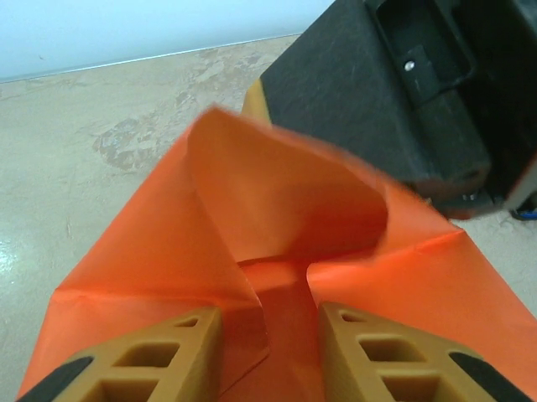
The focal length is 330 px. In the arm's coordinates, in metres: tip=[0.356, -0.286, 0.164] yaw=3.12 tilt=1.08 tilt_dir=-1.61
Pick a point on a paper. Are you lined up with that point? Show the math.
Paper: pixel (277, 192)
Where the gripper would land if lowered vertically: (259, 383)
Gap right in the image ≈ 0.001 m
Gap up in the image ≈ 0.024 m
Image right, in the arm's axes = (cos(yaw), sin(yaw)) = (cos(3.12), sin(3.12)) = (-1.000, 0.022)
Image up, in the arm's axes = (-sin(yaw), cos(yaw)) = (-0.022, -1.000)
Move = gap right × image right + gap up × image up = 0.001 × (-1.000, 0.022) + 0.024 × (-0.022, -1.000) = (-0.002, -0.024) m
Target = tip + move = (0.356, -0.286) + (-0.002, -0.024) = (0.354, -0.310) m
Distance to move = √((-0.002)² + (-0.024)²) = 0.024 m
Lined up (within 0.02 m)? 0.024 ≥ 0.02, so no
